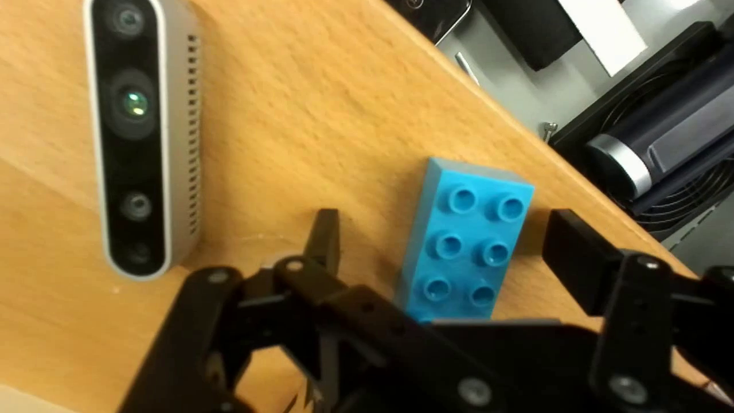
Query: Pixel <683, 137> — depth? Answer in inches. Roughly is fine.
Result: 11
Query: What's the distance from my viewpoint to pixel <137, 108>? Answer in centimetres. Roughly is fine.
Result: 12
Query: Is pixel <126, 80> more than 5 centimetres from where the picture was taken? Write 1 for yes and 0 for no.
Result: 1
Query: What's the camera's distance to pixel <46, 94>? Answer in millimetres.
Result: 151
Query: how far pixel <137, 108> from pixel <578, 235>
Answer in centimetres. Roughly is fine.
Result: 14
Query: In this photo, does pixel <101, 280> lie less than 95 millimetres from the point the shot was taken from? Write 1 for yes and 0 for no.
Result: 0
